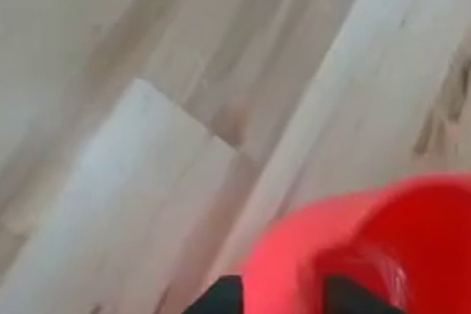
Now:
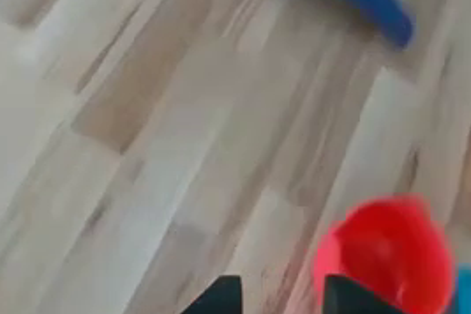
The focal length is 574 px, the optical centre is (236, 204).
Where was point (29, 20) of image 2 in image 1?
out of view
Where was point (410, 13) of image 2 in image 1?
out of view
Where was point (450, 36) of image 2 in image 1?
out of view
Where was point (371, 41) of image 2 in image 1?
out of view
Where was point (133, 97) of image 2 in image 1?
out of view
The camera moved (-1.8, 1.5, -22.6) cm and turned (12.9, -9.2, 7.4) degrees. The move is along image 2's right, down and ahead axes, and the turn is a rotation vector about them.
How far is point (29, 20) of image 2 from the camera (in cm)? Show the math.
Match in image 1: out of view, so can't triangulate
Estimated depth: about 37.0 cm
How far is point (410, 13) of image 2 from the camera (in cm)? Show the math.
Match in image 1: out of view, so can't triangulate
Estimated depth: about 47.8 cm
